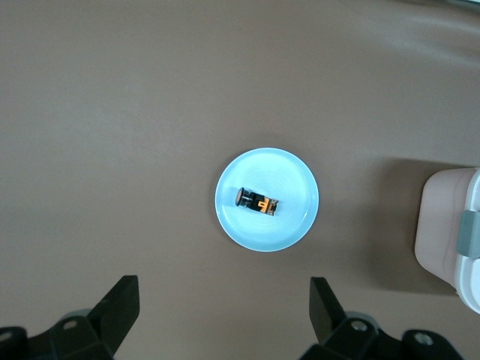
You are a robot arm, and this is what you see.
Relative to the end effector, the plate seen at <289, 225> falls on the right.
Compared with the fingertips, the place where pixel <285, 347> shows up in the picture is lower.
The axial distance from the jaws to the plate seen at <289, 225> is 37 cm.
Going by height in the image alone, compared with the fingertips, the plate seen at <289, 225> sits higher.
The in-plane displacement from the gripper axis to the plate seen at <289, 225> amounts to 10 cm right and 5 cm down.
